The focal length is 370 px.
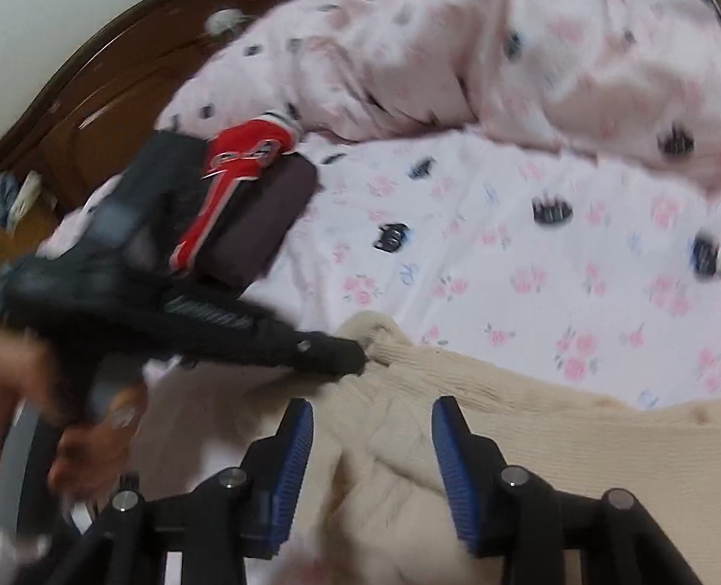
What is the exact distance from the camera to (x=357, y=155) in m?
0.436

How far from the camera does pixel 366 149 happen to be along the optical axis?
440mm

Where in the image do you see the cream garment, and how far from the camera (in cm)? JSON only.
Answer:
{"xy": [590, 448], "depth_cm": 12.2}

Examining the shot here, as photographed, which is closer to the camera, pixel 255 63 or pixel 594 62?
pixel 594 62

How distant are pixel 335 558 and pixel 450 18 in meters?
0.424

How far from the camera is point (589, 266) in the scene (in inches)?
8.27

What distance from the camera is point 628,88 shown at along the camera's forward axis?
0.193m

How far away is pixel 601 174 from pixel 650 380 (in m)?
0.172

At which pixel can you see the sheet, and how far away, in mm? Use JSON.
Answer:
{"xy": [560, 269], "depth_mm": 219}

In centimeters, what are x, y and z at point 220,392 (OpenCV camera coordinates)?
(-9.0, 6.3, 21.7)

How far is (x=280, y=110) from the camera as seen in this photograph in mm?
539

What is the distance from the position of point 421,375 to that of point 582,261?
14.0 centimetres

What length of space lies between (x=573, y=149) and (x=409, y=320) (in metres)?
0.213

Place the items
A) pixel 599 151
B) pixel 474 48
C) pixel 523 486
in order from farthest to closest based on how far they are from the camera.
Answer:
pixel 474 48 > pixel 599 151 > pixel 523 486

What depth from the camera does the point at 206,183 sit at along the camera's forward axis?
0.318 meters

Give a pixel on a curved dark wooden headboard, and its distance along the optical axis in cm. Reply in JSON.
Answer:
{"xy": [99, 107], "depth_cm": 91.2}

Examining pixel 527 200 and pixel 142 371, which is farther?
pixel 527 200

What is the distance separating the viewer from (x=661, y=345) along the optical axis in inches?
6.12

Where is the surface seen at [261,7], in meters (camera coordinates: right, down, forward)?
(-0.408, -1.163, 1.127)

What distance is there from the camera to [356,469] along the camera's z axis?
0.152 meters
